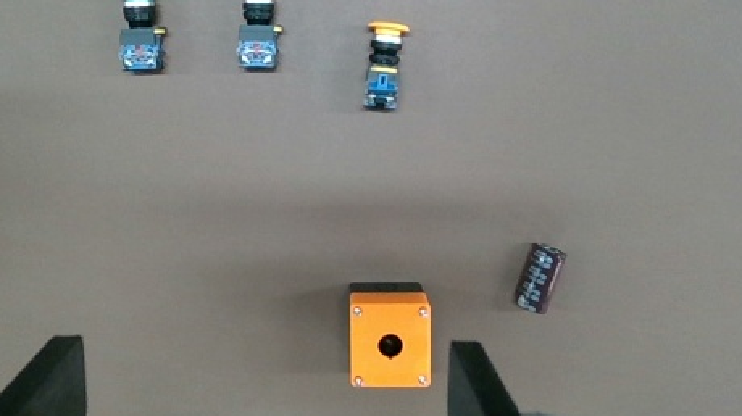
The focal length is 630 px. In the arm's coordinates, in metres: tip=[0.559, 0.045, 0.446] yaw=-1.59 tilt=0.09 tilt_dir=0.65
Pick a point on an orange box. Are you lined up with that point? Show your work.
Orange box: pixel (391, 313)
Going straight down, the gripper lands at: (324, 169)
Offset right in the picture ≈ 0.060 m
Offset up in the picture ≈ -0.124 m
Picture right, in the arm's axes = (cos(yaw), sin(yaw)) = (cos(-1.59), sin(-1.59)) = (-0.019, -1.000)
Picture up, in the arm's axes = (-sin(yaw), cos(yaw)) = (1.000, -0.019)
Move = offset right × picture right + offset up × picture up = 0.060 × (-0.019, -1.000) + (-0.124) × (1.000, -0.019) = (-0.125, -0.058) m
New position = tip + move = (0.559, 0.045) + (-0.125, -0.058) = (0.434, -0.013) m
Length of the move = √((-0.125)² + (-0.058)²) = 0.138 m
Lined up (within 0.02 m)? 0.138 ≥ 0.02, so no
